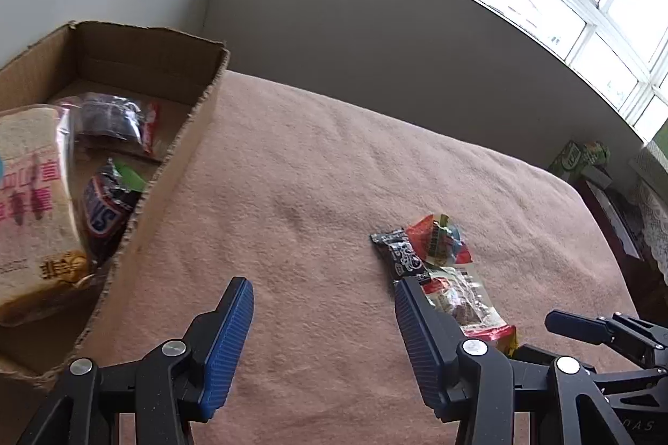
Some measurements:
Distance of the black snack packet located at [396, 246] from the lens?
23.2 cm
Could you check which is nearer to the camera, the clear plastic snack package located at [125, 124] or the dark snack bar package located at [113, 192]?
the dark snack bar package
